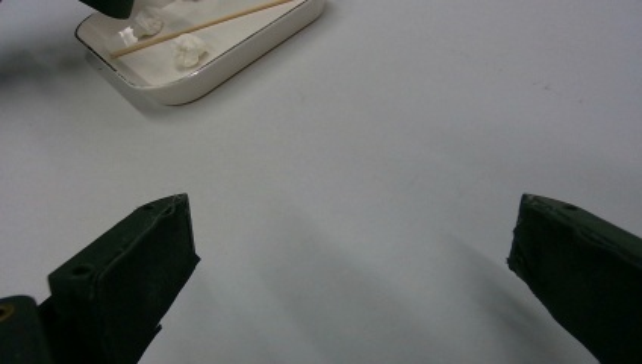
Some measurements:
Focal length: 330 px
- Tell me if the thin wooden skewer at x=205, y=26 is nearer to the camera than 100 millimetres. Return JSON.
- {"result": false}
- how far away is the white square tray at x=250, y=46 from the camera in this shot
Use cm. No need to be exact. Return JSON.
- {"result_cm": 19}
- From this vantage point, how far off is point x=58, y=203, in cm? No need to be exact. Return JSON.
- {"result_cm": 16}
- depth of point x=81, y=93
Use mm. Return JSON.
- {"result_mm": 220}
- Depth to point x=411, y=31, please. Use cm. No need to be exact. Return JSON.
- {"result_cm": 20}
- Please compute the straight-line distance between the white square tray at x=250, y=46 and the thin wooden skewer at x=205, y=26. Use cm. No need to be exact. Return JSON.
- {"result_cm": 7}
